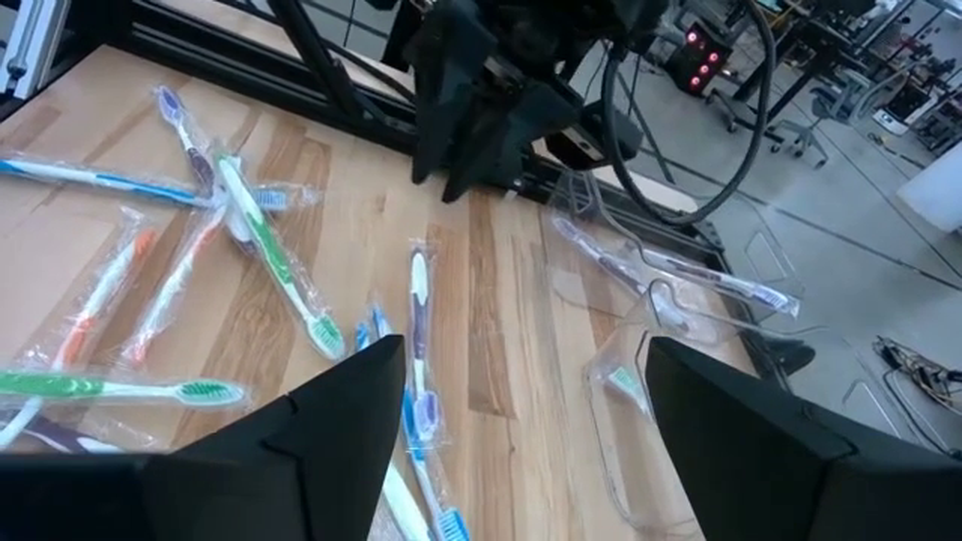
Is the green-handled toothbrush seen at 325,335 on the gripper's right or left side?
To grasp the green-handled toothbrush seen at 325,335, the jaws have to slide left.

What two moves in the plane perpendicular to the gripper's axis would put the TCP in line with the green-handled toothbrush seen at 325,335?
To line the gripper up with the green-handled toothbrush seen at 325,335 in its own frame, it should move 119 mm left and 107 mm down.

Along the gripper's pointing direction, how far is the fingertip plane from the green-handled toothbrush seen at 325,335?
The approach-axis offset between the TCP and the green-handled toothbrush seen at 325,335 is 212 mm.

